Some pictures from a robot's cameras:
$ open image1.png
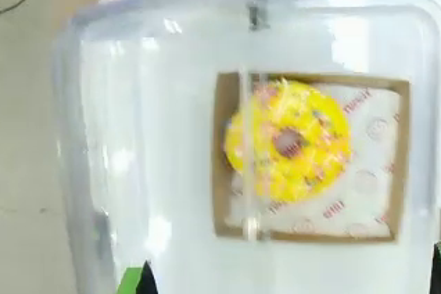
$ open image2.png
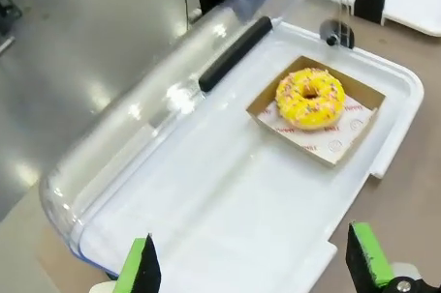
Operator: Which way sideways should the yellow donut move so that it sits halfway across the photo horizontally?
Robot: Left
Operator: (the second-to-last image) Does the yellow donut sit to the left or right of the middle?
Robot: Right
